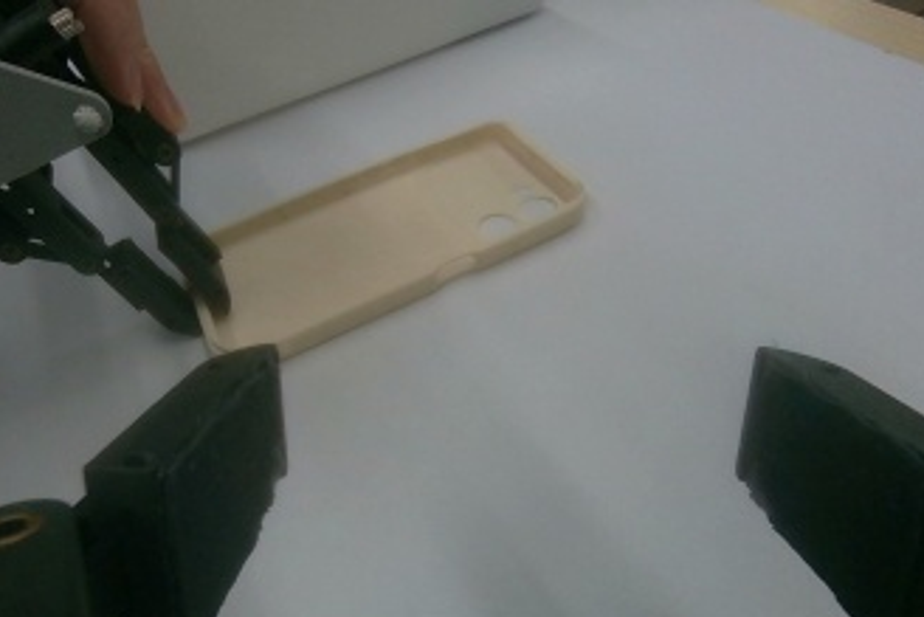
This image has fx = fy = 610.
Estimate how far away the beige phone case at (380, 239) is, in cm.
26.9
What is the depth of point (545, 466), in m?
0.197
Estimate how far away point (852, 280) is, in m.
0.234
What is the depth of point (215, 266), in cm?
23.8
